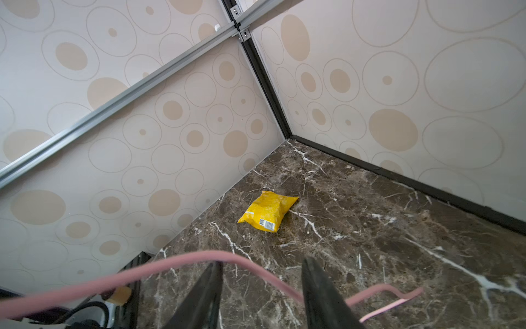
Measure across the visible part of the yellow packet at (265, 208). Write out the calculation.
Actual size ~ 9.4 cm
Edges: (254, 200), (282, 219)
Size in the image = sqrt((282 - 254)**2 + (219 - 200)**2) = 34 px
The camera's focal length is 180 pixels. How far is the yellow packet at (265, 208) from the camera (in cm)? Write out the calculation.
Depth = focal length * actual size / size in the image = 180 * 9.4 / 34 = 49.8 cm
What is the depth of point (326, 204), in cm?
47.0
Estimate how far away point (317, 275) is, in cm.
7.8
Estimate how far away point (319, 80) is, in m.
0.50
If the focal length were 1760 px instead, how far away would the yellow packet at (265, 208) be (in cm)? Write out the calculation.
Depth = focal length * actual size / size in the image = 1760 * 9.4 / 34 = 486.6 cm
